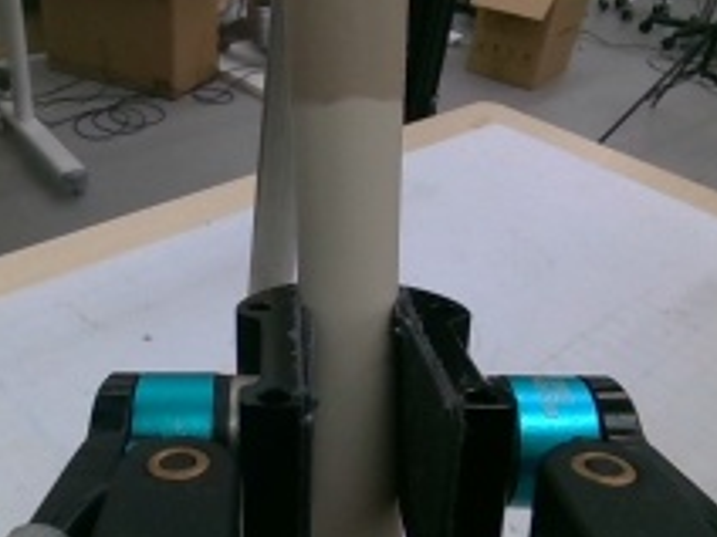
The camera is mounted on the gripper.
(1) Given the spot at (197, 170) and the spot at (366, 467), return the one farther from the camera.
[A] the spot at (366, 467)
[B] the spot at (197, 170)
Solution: B
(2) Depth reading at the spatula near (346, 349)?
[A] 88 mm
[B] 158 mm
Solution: A
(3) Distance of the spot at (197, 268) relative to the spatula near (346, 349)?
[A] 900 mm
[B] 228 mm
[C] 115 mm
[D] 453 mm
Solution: D
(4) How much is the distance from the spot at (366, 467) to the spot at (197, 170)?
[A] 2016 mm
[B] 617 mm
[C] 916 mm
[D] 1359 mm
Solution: A
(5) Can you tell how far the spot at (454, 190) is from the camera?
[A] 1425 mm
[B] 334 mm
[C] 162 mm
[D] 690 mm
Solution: D
